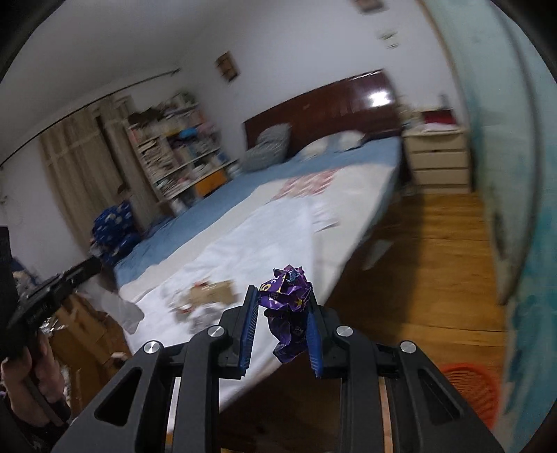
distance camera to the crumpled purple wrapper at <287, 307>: 11.4 centimeters.
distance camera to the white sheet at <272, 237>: 74.6 centimeters.
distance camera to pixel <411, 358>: 6.2 centimeters.
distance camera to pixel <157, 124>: 253.7 centimeters.
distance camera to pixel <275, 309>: 11.7 centimeters.
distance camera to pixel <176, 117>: 277.3 centimeters.
